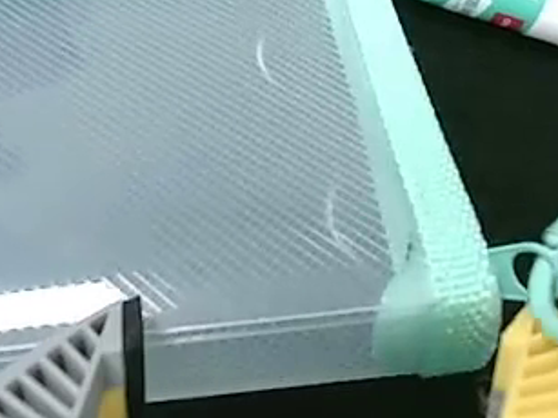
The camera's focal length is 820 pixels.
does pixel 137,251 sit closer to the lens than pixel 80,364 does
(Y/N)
N

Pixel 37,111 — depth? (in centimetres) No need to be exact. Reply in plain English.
Maybe 17 cm.

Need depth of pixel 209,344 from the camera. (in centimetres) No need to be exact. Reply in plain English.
It's roughly 14 cm from the lens.

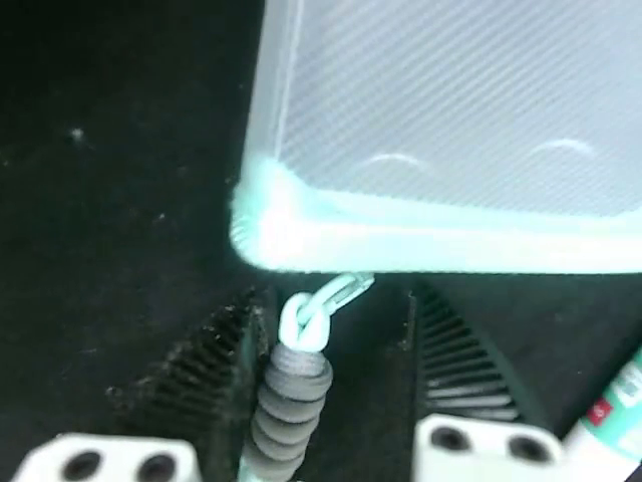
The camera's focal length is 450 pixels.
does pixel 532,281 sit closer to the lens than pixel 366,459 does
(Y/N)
Y

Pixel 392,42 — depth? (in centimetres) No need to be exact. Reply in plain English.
Maybe 10 cm.

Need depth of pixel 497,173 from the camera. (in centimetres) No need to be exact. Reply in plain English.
It's roughly 11 cm from the lens.

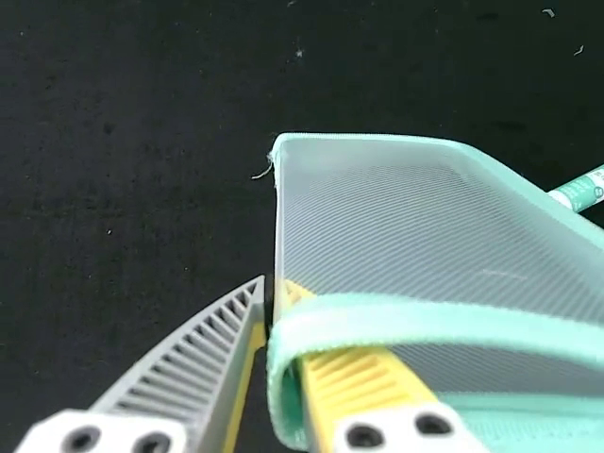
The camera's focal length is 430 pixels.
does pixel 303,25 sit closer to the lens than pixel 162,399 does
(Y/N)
N

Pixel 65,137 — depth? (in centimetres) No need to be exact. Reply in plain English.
Maybe 29 cm.

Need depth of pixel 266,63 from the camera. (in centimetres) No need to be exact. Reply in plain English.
It's roughly 31 cm from the lens.

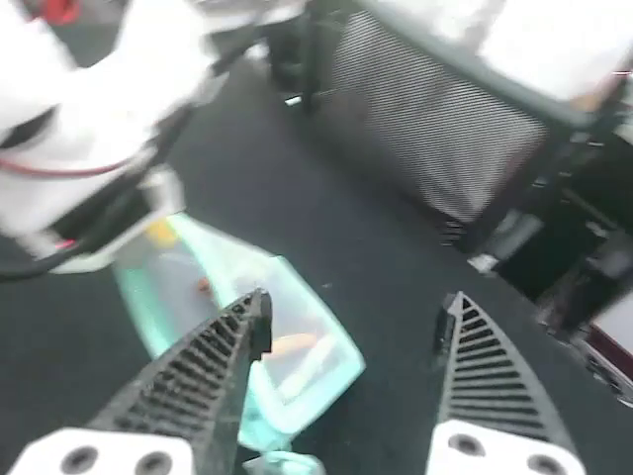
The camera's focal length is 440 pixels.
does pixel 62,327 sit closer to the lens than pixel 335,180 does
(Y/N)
Y

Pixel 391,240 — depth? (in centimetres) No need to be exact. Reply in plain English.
Maybe 46 cm.

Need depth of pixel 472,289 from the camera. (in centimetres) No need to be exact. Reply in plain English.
It's roughly 45 cm from the lens.

